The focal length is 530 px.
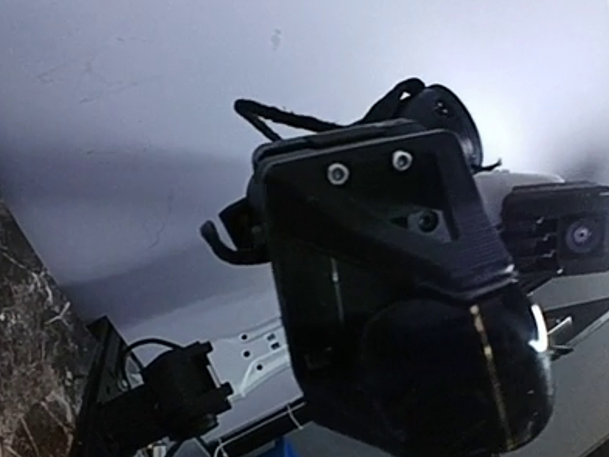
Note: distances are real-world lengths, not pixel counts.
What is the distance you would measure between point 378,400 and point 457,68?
0.693 m

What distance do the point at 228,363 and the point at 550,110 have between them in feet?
2.056

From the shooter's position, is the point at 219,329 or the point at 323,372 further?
the point at 219,329

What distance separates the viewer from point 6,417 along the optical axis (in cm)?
37.4

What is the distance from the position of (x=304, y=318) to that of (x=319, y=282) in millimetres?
15

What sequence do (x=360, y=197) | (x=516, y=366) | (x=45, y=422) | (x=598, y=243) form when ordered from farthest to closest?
(x=45, y=422) → (x=598, y=243) → (x=360, y=197) → (x=516, y=366)

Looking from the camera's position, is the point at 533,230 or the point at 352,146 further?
the point at 533,230

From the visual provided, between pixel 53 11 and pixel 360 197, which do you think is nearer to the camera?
pixel 360 197

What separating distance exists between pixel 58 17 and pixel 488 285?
66.0 cm

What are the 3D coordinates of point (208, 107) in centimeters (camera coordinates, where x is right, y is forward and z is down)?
(-12.4, 66.8, -15.5)

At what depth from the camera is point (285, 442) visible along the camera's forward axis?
2.720 feet

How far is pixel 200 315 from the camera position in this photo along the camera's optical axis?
29.46 inches

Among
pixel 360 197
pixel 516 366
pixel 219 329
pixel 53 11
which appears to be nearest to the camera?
pixel 516 366

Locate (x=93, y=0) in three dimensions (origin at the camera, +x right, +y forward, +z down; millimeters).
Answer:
(-268, 595, -285)

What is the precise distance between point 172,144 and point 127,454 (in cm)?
38.3

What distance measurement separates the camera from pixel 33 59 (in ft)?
1.962

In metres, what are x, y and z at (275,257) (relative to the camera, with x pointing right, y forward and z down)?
(-0.010, 0.175, 0.010)

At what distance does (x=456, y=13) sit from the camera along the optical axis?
0.696m

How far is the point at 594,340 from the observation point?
119.5 cm

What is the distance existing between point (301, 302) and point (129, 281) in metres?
0.583

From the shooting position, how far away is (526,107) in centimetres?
76.4

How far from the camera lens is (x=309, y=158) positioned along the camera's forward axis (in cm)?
15.5

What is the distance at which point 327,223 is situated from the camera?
0.141 m
